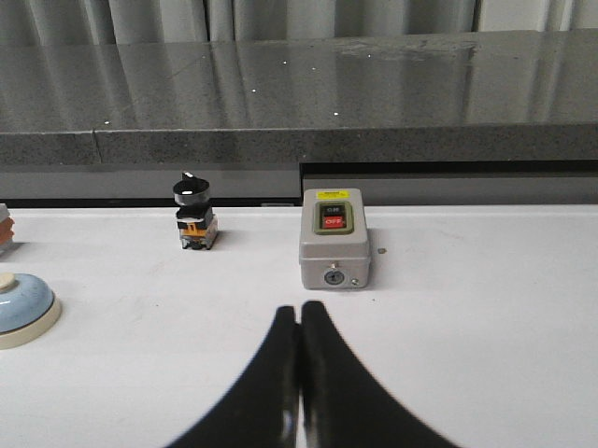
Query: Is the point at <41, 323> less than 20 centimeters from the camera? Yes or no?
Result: No
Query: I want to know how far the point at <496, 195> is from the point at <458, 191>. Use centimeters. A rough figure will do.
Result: They're about 4 centimeters apart.
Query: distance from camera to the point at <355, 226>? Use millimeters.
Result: The depth is 392 millimeters.
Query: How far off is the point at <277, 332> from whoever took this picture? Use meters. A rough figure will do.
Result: 0.10 meters from the camera.
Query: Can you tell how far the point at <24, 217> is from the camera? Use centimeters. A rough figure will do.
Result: Looks like 54 centimeters.
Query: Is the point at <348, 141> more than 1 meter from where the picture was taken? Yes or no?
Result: No
